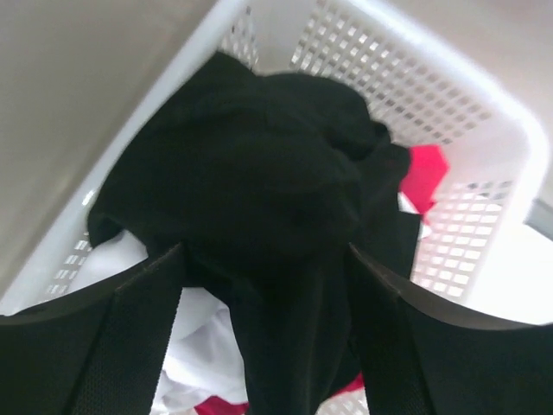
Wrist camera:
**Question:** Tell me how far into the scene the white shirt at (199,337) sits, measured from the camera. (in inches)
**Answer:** around 7.6 in

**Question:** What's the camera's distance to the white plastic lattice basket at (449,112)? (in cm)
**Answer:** around 27.5 cm

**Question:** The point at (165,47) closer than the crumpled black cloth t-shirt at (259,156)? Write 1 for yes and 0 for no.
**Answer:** 0

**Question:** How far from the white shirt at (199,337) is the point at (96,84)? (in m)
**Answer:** around 0.256 m

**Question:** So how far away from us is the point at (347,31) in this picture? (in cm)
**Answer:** around 26.0 cm

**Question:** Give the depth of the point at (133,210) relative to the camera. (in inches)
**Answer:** around 6.3 in

